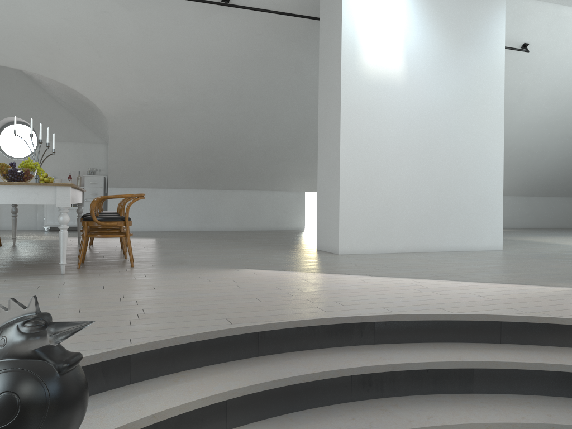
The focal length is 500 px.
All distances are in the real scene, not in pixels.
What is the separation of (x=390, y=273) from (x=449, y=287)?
801 millimetres

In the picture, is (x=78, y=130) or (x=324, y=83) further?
(x=78, y=130)

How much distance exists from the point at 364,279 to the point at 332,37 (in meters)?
3.68

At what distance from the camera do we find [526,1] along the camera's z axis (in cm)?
839

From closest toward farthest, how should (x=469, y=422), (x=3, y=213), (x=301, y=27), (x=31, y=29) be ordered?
(x=469, y=422) < (x=31, y=29) < (x=301, y=27) < (x=3, y=213)

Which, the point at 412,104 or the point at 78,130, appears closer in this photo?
the point at 412,104

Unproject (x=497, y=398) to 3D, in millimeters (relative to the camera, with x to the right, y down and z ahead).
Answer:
(1105, 1037, 2582)

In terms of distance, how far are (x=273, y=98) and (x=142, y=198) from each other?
15.2 feet

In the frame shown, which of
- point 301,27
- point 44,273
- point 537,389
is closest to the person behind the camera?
point 537,389

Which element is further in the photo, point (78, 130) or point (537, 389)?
point (78, 130)

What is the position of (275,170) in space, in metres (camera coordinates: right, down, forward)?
(-0.24, -0.64, 10.78)

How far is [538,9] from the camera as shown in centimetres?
858

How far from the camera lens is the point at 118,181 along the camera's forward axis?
397 inches

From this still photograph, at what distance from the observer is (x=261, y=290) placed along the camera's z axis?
3.71 m

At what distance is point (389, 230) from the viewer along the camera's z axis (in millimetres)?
6577

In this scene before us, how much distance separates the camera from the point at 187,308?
3.06 meters

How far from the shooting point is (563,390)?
8.56 feet

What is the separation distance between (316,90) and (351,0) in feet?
9.13

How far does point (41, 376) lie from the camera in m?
1.31

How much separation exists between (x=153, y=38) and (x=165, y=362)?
6.28 meters

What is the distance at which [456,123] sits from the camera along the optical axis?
6.95 m

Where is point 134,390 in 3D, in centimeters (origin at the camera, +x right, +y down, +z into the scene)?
(-66, 84, 217)

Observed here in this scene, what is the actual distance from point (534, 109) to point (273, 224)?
20.6 ft
